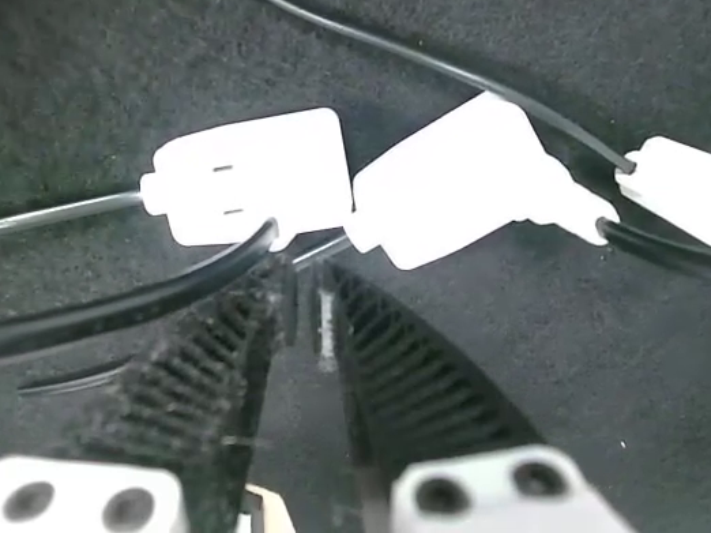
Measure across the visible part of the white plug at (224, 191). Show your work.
Real size ≈ 5.5 cm
Opposite edges: (145, 206), (347, 170)
Apparent size = √((347 − 145)² + (206 − 170)²) = 205 px
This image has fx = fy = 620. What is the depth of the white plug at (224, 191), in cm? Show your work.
Distance = focal length × real size / apparent size = 620 × 5.5 / 205 = 16.6 cm
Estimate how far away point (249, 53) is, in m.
0.165
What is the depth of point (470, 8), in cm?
16.0
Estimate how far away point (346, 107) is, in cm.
17.0
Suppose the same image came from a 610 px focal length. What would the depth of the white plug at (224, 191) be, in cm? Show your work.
Distance = focal length × real size / apparent size = 610 × 5.5 / 205 = 16.4 cm
